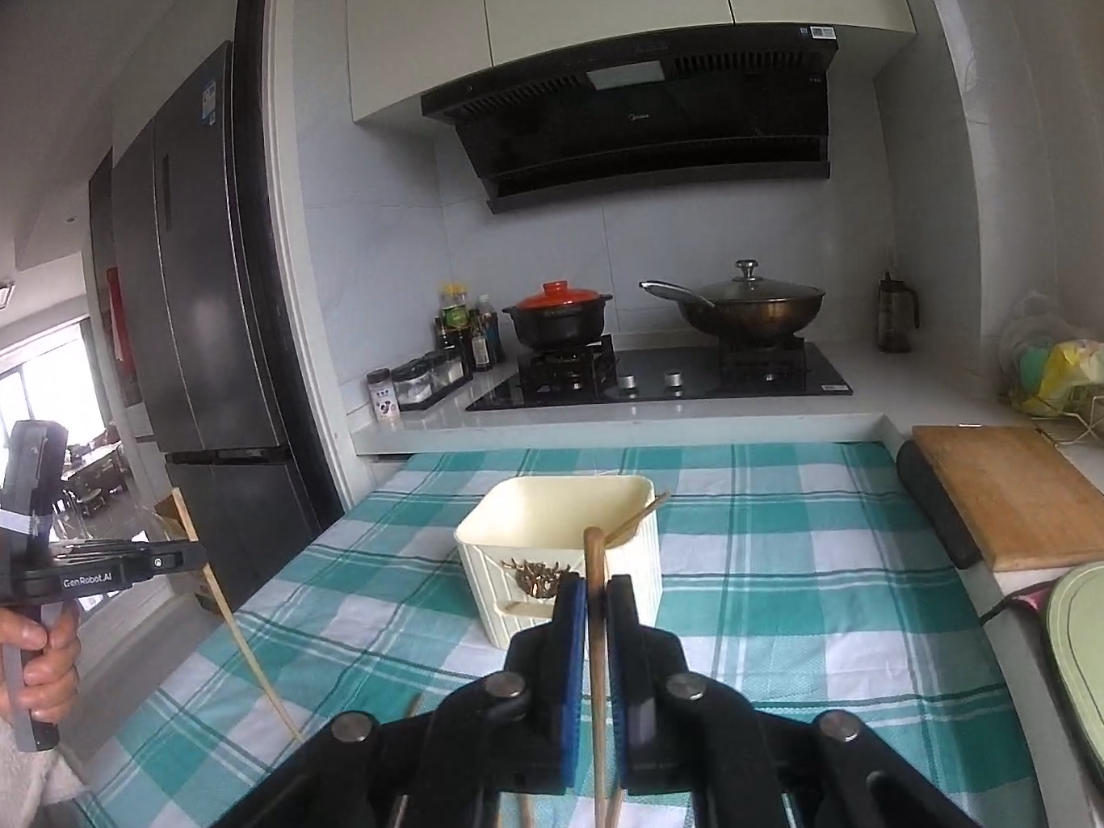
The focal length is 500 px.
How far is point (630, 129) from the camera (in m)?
0.978
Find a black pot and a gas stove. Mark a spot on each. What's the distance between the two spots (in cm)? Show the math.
Black pot: pixel (561, 317), depth ≈ 103.3 cm
Gas stove: pixel (589, 375), depth ≈ 106.3 cm
Gap in the image plane ≈ 13.6 cm
Depth gap = 106.3 − 103.3 = 3.0 cm
Total distance = √(gap in the image plane² + depth gap²) = √(13.6² + 3.0²) = 13.9 cm
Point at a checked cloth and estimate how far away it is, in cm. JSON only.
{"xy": [808, 586], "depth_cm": 46.4}
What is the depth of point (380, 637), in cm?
47.8
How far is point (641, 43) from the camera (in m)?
0.718
